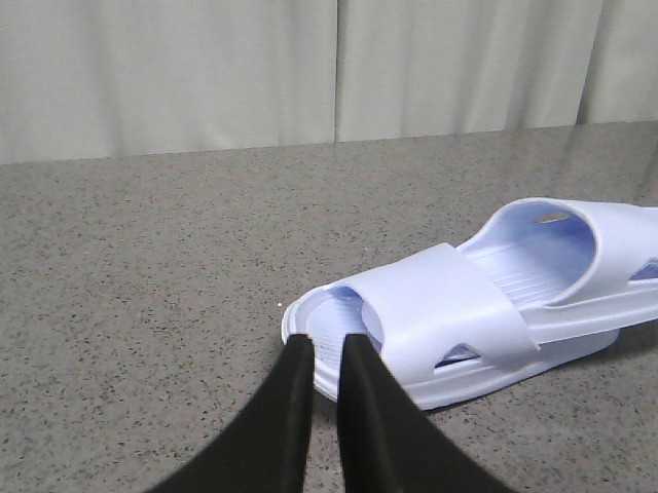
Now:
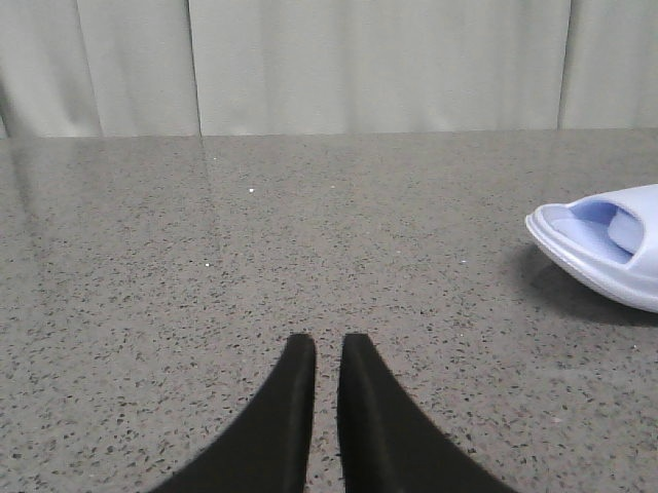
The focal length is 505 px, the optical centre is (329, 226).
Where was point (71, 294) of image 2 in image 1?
out of view
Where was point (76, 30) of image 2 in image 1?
out of view
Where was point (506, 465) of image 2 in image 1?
out of view
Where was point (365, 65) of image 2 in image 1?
[124, 79]
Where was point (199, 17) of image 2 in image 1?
out of view
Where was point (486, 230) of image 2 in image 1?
[256, 304]
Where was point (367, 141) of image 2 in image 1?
[136, 168]
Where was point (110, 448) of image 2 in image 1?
out of view
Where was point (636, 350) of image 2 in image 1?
hidden
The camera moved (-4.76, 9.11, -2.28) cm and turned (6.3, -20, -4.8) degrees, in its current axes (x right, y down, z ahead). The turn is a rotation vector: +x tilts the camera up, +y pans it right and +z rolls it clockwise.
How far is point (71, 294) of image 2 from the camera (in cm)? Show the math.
Match in image 1: out of view, so can't triangulate
Depth ≈ 29.9 cm
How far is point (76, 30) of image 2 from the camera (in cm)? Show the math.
Match in image 1: out of view, so can't triangulate
Depth ≈ 56.9 cm
